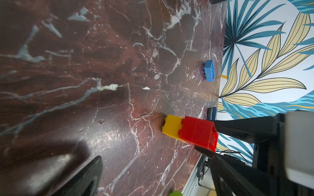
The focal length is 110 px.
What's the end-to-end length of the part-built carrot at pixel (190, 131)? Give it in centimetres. 8.0 cm
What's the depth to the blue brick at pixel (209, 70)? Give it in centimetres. 34.5 cm
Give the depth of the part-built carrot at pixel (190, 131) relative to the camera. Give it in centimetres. 14.8 cm
